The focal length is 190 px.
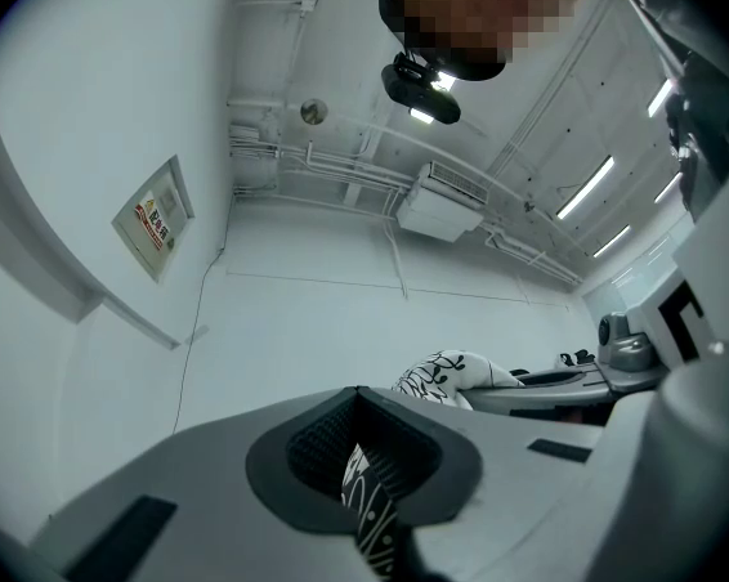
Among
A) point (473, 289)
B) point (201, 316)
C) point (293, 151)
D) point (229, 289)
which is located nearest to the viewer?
point (201, 316)

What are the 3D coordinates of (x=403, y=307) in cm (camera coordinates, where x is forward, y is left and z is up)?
(170.6, -34.8, -14.2)

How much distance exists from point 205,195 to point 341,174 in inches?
45.65

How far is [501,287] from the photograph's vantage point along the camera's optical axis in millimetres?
2522

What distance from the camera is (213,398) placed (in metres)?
0.862

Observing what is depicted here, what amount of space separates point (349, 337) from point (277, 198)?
5.149 feet

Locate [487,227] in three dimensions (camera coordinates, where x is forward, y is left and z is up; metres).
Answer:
(2.122, -1.497, 0.775)

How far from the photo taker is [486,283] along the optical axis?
2401 millimetres

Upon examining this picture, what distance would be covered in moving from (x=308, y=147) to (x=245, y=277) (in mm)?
1156

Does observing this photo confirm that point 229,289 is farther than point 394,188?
No

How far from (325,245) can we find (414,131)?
1437mm

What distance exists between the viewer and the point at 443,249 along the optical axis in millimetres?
2383

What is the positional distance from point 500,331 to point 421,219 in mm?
1581

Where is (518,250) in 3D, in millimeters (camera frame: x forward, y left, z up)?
(2481, -2285, 607)

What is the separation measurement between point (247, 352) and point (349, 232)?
1.423 metres

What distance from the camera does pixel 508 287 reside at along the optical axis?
259.8 cm

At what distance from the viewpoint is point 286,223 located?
169.9 cm

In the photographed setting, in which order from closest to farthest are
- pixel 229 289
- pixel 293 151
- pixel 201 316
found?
pixel 201 316, pixel 229 289, pixel 293 151

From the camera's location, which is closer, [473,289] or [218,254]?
[218,254]

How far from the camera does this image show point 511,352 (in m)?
1.952

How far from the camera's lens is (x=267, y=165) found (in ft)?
4.549

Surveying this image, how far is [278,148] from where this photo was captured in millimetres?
1290

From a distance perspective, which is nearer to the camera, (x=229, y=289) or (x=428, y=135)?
(x=229, y=289)
